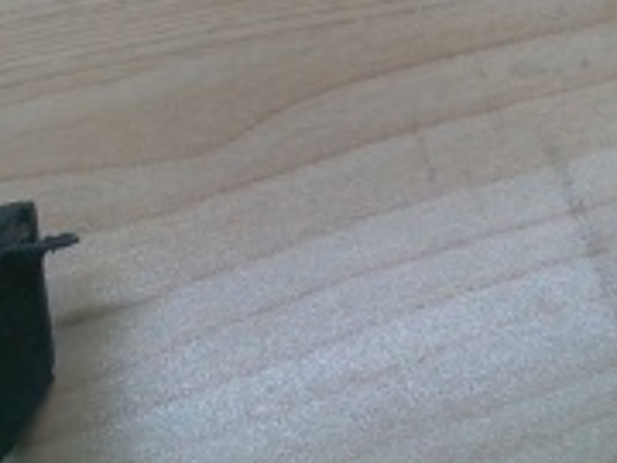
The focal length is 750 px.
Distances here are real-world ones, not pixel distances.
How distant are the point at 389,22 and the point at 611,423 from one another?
0.070 meters

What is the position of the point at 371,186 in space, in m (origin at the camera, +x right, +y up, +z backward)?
(0.010, 0.007, -0.111)

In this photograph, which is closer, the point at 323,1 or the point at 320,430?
the point at 320,430

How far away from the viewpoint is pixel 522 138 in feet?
0.374

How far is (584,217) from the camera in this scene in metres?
0.109

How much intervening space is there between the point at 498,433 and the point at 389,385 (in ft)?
0.050

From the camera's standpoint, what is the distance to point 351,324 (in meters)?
0.103

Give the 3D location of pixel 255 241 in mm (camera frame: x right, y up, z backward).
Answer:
(-8, -1, -108)

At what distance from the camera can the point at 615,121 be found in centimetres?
11.5

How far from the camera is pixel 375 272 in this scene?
0.106 meters

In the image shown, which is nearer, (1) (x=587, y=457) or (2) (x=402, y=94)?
(1) (x=587, y=457)

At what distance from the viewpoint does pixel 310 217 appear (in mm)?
109

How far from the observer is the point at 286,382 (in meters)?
0.100

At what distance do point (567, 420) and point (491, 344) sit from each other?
1.3cm

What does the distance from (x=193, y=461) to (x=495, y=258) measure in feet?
0.162

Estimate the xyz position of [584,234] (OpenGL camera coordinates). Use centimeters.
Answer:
(4.0, 0.0, -10.7)

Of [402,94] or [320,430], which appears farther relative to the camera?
[402,94]

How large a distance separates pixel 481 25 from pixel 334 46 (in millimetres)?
25

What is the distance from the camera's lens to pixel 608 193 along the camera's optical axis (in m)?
0.110

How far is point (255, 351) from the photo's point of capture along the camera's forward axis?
0.102 meters

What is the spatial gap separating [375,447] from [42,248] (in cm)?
4.8
